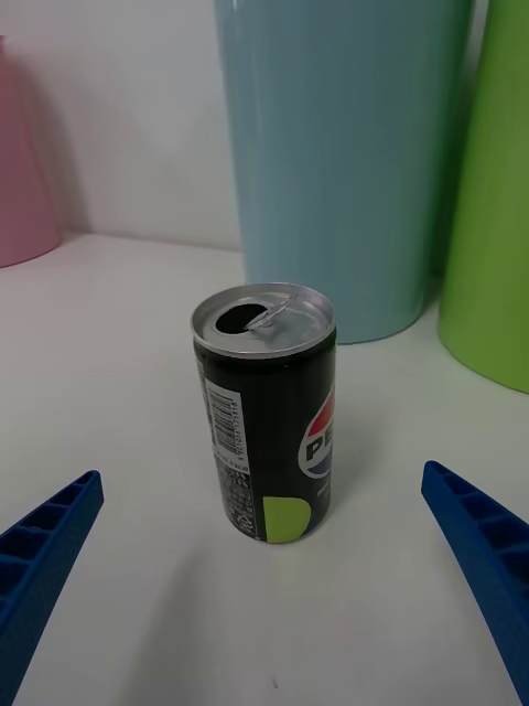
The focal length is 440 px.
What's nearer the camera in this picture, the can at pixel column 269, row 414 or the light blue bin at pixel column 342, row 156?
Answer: The can
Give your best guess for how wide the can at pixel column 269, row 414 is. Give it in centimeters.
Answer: 4.8 centimeters
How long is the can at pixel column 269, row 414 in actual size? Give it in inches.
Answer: 4.4 inches
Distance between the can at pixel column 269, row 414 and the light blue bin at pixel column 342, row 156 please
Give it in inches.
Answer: 6.8 inches
